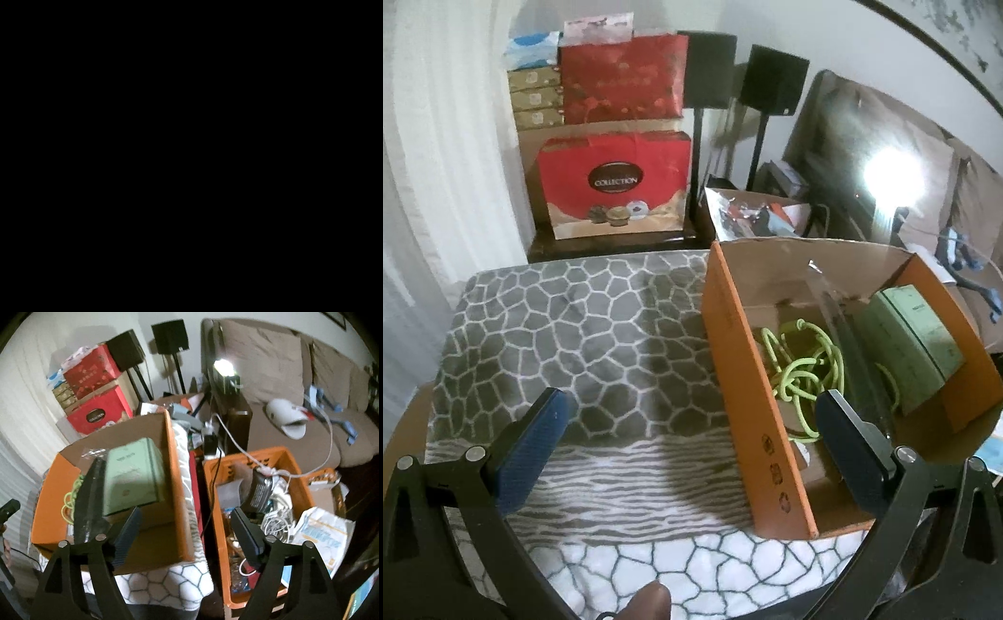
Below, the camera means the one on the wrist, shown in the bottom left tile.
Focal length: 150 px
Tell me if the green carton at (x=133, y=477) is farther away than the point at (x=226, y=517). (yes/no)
No.
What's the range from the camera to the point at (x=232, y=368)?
38 centimetres.
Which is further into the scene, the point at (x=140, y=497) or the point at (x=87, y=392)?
The point at (x=87, y=392).
